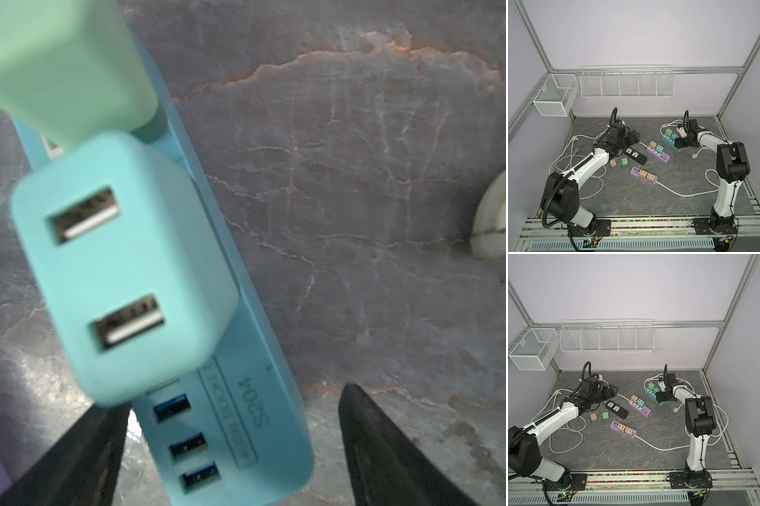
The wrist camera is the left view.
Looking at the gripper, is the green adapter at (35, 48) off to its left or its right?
From what I can see, left.
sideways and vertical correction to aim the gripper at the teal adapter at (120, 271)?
Just 1.7 cm to the left and 6.1 cm up.
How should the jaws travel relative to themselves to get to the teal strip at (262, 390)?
I'd say 1.1 cm to the right, 0.5 cm up and 0.1 cm forward.
